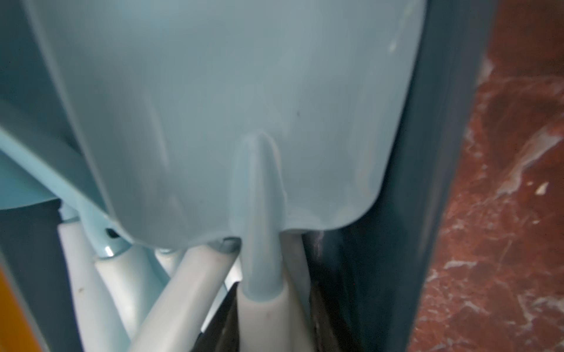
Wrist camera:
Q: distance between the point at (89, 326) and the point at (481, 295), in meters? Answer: I get 0.207 m.
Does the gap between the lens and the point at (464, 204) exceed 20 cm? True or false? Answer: False.
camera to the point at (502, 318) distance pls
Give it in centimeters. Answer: About 11.3 cm.
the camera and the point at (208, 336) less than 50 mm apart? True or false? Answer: False.
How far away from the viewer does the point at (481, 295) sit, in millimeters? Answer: Estimated at 112 mm.
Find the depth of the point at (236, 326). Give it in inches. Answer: Around 2.9 in.
